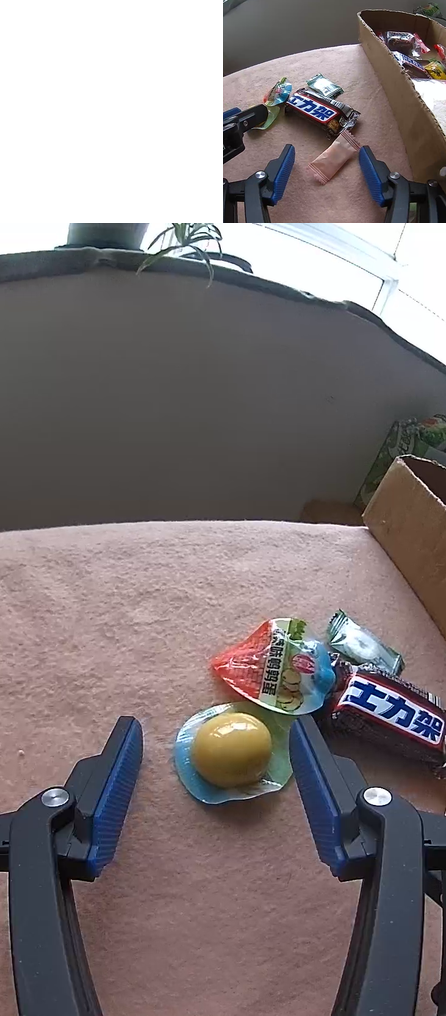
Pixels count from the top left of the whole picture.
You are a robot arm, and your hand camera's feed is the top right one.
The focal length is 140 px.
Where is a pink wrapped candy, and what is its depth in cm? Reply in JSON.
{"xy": [335, 159], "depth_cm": 11.3}
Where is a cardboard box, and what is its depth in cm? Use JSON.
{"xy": [388, 78], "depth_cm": 12.6}
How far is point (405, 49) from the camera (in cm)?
17.7
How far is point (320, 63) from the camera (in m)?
0.207
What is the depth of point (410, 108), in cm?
9.0
